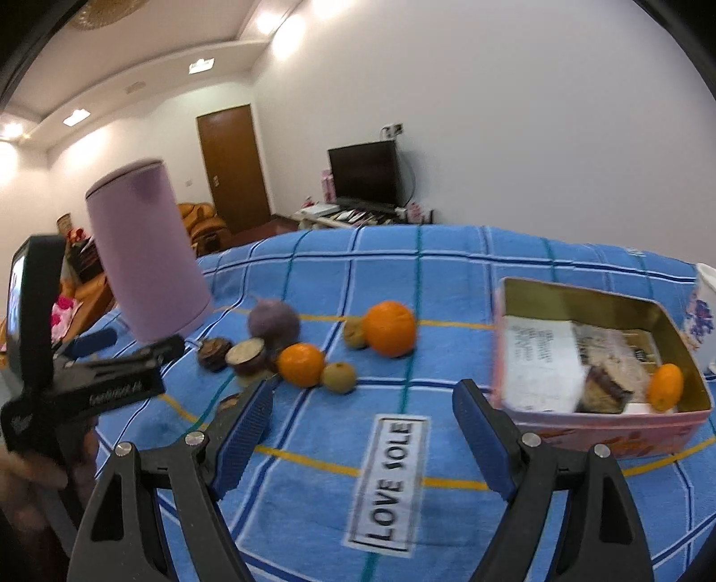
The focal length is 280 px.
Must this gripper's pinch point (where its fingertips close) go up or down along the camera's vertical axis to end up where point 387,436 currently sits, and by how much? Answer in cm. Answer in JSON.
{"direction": "down", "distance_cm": 4.8}

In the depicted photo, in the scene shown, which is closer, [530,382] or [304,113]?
[530,382]

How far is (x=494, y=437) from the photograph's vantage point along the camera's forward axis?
0.073 meters

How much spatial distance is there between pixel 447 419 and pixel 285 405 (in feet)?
0.404

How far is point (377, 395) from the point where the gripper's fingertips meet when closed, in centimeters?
7.8

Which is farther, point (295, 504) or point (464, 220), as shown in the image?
point (464, 220)

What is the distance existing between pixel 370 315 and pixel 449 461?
0.129m

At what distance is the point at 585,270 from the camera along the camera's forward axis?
23.3cm

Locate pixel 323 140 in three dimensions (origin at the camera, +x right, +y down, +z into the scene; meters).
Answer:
(-0.360, -1.602, 2.251)

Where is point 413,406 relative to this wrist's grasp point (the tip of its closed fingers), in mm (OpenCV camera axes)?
(36, 33, 57)

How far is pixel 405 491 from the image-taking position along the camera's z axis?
131mm

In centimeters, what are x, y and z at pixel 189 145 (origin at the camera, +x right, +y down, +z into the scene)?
(-261.6, -248.2, 301.7)

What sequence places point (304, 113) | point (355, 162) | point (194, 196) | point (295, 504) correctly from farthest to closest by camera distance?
point (194, 196), point (304, 113), point (355, 162), point (295, 504)

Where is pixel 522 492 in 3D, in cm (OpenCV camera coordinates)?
(4.0, 4.6, 4.9)

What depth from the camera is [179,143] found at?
2.911 m

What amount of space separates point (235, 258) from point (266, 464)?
1.051 feet

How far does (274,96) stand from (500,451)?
4029 millimetres

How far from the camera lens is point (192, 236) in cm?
277.0

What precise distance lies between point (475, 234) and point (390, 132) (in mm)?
1652

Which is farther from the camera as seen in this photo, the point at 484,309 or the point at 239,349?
the point at 484,309

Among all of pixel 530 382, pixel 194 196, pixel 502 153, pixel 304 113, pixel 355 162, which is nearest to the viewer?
pixel 530 382

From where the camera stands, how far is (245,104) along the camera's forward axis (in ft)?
10.502

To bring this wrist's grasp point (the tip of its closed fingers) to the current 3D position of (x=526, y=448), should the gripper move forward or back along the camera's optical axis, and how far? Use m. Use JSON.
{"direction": "back", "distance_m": 0.065}

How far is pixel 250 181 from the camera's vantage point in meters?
3.833

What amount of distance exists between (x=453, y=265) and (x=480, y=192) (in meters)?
1.268

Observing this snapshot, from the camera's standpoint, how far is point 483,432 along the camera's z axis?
0.080 m

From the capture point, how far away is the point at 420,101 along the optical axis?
127.1 centimetres
